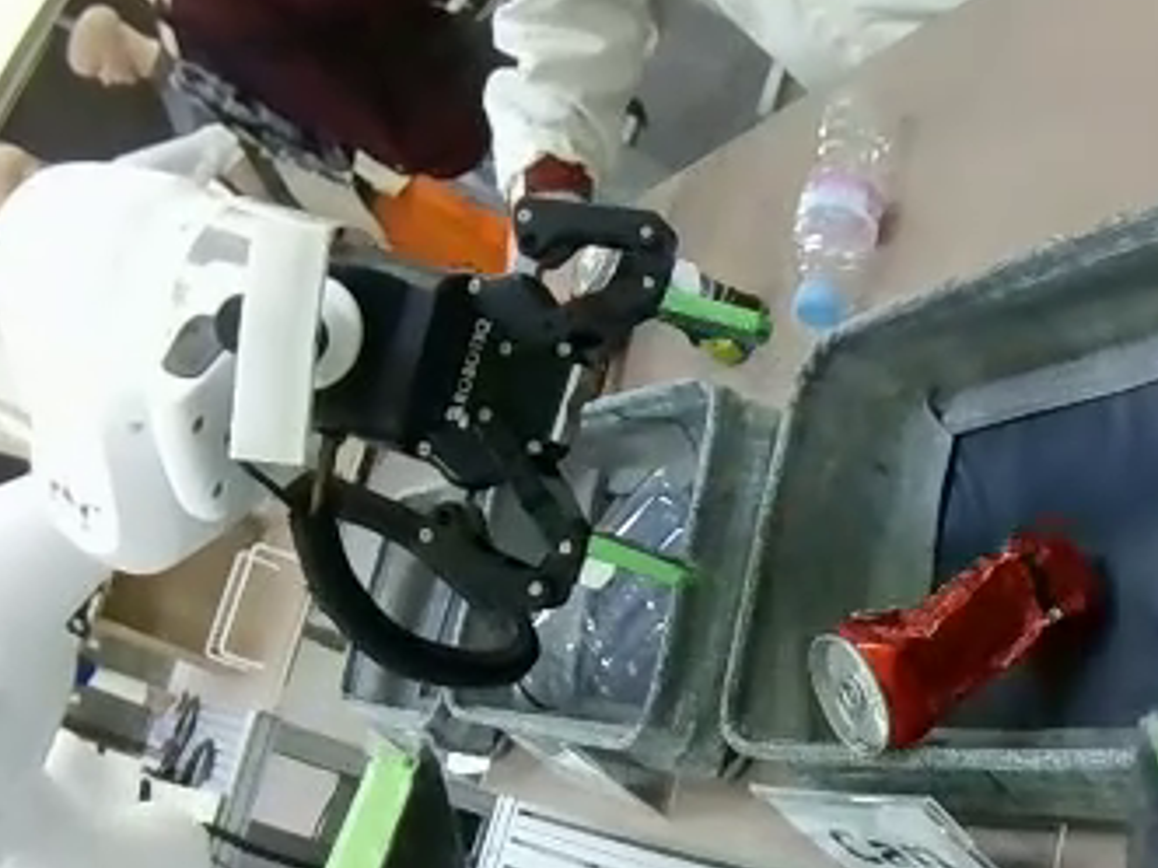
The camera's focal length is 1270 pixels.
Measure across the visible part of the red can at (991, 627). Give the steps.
Physical size ~ 13.1 cm
Edges: (822, 712), (1094, 576)
Apparent size = sqrt((1094 - 822)**2 + (712 - 576)**2) = 304 px
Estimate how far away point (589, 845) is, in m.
1.109
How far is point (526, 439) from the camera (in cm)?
45.5
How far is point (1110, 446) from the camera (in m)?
0.569
